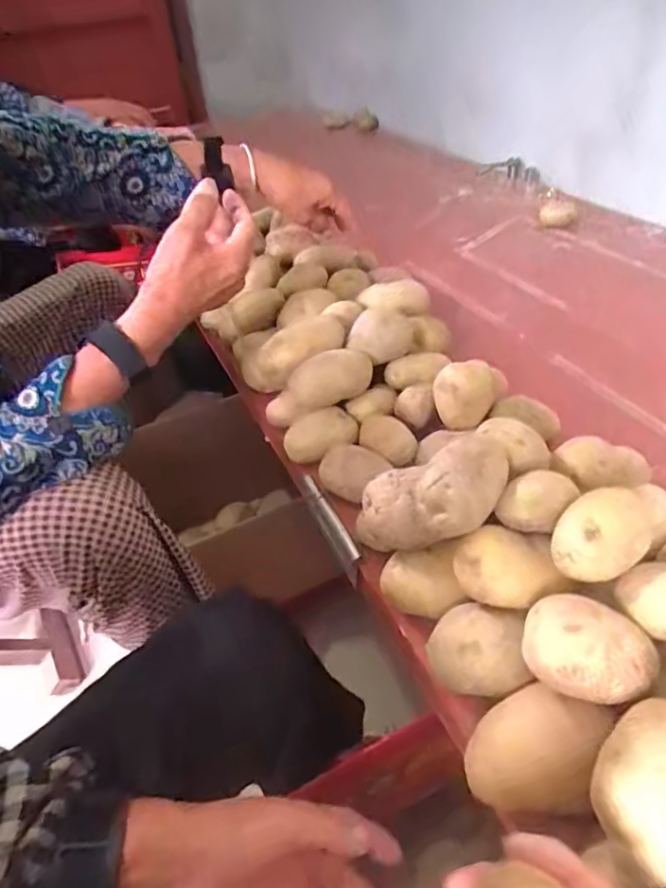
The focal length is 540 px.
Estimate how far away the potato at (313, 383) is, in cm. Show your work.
Edges: (266, 410), (372, 362)
Actual span: about 11.5 cm
Apparent span = sqrt((372 - 266)^2 + (410 - 362)^2) = 116 px
Distance = focal length * actual span / apparent span = 540 * 11.5 / 116 = 53.5 cm
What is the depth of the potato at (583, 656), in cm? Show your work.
Edges: (522, 653), (658, 653)
Actual span: about 7.4 cm
Apparent span = 658 - 522 = 136 px
Distance = focal length * actual span / apparent span = 540 * 7.4 / 136 = 29.4 cm
